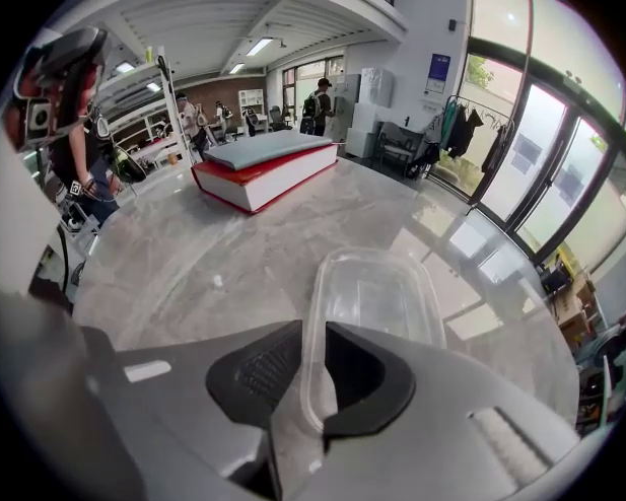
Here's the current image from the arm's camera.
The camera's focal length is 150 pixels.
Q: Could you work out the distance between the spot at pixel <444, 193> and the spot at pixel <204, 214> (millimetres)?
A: 3129
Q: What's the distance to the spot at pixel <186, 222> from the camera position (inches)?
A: 7.7
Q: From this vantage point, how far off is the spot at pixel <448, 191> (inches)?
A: 81.2
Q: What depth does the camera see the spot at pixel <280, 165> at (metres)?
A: 0.205
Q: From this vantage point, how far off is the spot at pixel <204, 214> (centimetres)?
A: 20.9
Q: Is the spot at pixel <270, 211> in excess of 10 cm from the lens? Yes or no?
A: Yes
